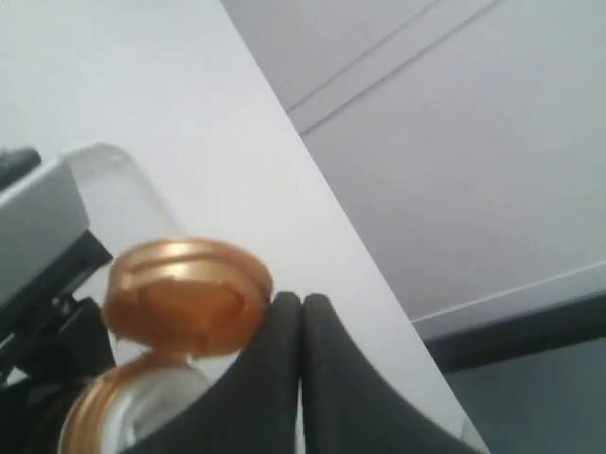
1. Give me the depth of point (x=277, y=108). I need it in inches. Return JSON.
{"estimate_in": 26.4}
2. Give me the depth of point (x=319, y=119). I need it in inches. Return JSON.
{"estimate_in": 45.5}
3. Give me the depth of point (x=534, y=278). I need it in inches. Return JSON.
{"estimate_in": 40.6}
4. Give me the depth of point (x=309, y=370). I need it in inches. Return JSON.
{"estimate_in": 3.6}
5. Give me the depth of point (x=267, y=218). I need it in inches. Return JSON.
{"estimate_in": 21.8}
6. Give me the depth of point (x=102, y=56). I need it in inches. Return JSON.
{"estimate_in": 18.4}
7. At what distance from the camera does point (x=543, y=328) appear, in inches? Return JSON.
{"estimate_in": 40.2}
